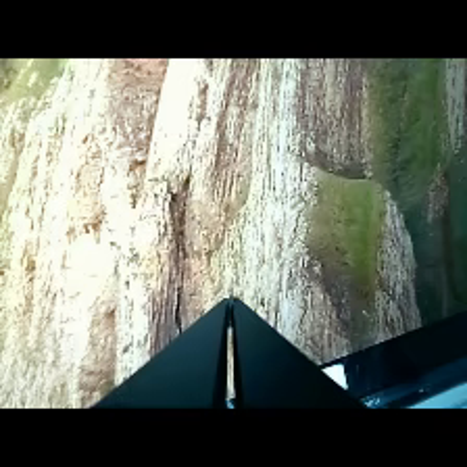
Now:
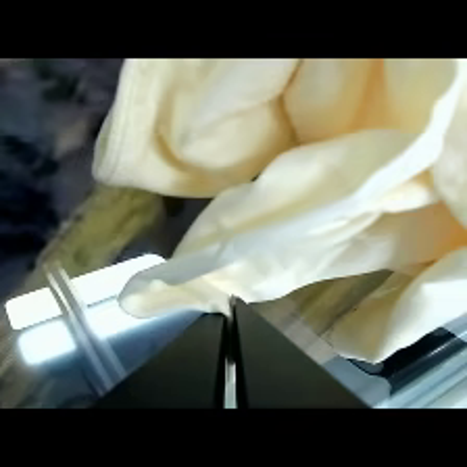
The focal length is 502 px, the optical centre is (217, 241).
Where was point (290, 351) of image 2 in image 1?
on the gripper
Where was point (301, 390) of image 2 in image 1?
on the gripper
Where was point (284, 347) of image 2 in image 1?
on the gripper
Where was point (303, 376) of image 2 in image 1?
on the gripper
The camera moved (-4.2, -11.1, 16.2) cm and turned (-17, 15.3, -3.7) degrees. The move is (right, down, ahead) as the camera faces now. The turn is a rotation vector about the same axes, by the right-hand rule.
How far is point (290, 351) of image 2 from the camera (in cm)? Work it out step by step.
In image 1: it moves with the camera, so can't triangulate
Depth by eye ≈ 13.0 cm
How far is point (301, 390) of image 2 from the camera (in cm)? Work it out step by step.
In image 1: it moves with the camera, so can't triangulate
Depth by eye ≈ 11.1 cm
